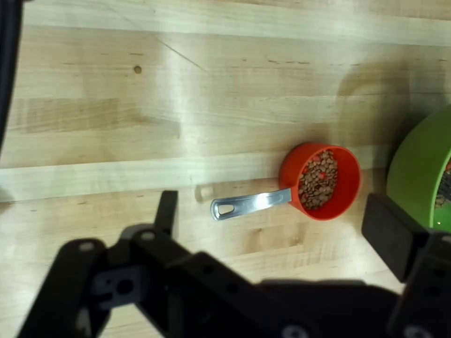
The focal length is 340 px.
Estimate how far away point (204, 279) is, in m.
0.087
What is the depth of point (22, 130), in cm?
26.7
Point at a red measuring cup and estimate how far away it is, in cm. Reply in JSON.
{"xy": [248, 203], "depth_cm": 30.4}
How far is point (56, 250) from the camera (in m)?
0.293
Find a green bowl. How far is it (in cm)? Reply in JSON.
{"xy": [413, 168], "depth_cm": 32.1}
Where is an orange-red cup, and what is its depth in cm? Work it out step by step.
Location: (307, 150)
Opposite edges: (279, 175), (359, 188)
Span in the image = √((359 − 279)² + (188 − 175)²) = 81 px
Real span ≈ 8.0 cm
Distance from the camera = focal length × real span / span in the image = 340 × 8.0 / 81 = 33.6 cm
